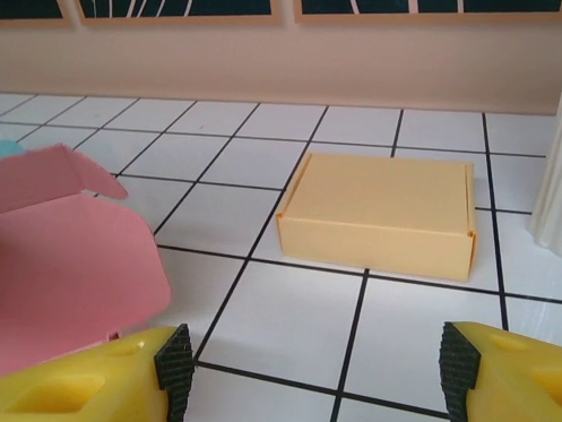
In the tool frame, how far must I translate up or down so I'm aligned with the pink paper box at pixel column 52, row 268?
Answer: Down: 9.1 cm
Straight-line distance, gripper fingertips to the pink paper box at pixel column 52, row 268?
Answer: Around 23.0 cm
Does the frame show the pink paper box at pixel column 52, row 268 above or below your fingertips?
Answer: Above
